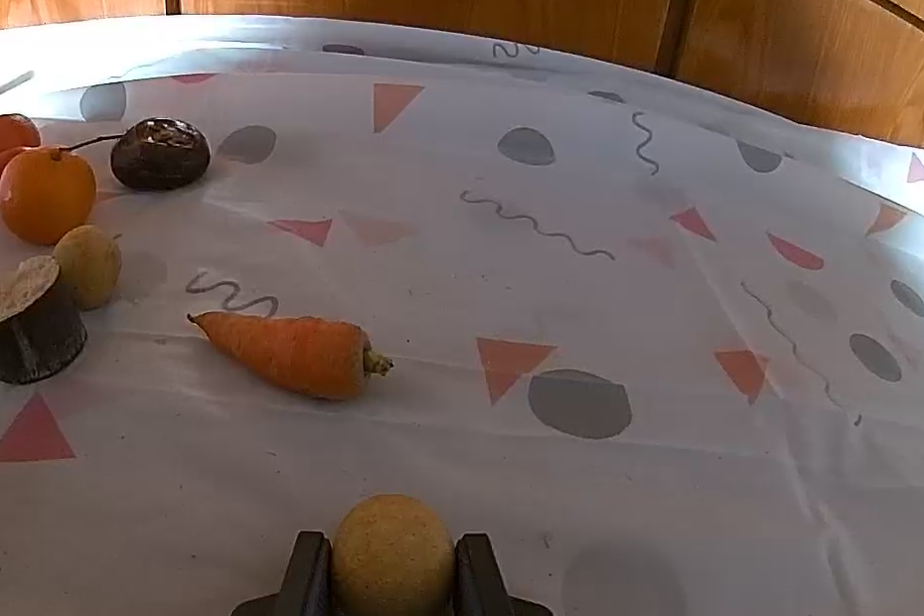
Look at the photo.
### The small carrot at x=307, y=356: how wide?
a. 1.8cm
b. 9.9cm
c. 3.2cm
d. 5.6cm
a.

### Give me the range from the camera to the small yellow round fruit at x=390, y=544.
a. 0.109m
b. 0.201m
a.

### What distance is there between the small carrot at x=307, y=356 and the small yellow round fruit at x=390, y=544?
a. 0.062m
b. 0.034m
a.

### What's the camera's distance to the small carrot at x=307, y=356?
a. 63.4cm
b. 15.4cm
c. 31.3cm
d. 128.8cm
b.

